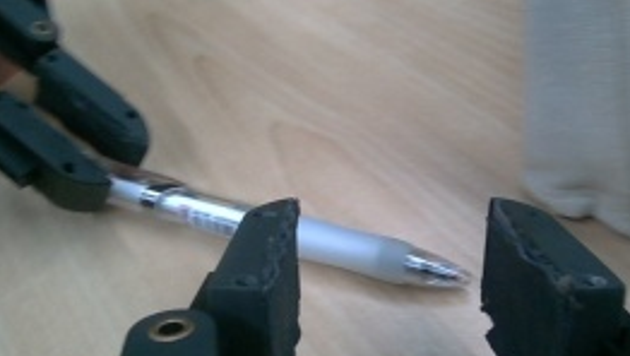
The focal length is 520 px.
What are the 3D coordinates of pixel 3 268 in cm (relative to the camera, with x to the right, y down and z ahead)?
(-9.7, 2.9, 16.8)

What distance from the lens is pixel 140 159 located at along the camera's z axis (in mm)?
171

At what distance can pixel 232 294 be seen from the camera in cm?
7.0

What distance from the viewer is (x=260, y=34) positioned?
0.23m

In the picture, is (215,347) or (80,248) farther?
(80,248)

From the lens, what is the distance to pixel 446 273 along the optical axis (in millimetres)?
130

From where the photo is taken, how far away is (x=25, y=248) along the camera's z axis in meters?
0.17

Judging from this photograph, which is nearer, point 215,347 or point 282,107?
point 215,347

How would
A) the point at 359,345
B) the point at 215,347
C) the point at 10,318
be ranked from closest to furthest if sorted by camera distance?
the point at 215,347, the point at 359,345, the point at 10,318

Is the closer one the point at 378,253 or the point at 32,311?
the point at 378,253

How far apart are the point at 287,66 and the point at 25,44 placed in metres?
0.09

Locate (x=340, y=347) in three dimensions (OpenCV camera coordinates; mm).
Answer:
(7, 43, 129)

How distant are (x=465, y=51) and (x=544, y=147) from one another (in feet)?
0.26

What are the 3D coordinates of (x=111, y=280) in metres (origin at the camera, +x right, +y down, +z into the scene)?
(-0.060, 0.030, 0.157)

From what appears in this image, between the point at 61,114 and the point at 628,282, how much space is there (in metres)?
0.17

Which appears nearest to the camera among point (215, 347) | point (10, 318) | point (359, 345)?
point (215, 347)

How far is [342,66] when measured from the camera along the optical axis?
0.20 metres

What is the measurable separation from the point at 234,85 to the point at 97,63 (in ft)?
0.23

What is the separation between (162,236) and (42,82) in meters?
0.06

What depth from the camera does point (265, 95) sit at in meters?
0.20

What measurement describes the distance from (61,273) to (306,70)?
111 mm

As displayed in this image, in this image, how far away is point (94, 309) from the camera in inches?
5.95

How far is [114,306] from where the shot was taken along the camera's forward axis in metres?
0.15
